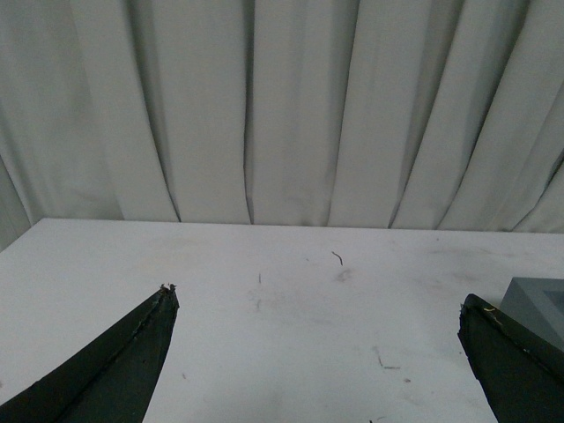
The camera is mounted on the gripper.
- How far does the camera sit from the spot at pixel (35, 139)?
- 523 mm.
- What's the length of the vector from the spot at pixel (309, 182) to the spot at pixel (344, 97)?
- 139 mm.
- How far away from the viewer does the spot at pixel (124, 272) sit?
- 502 mm.
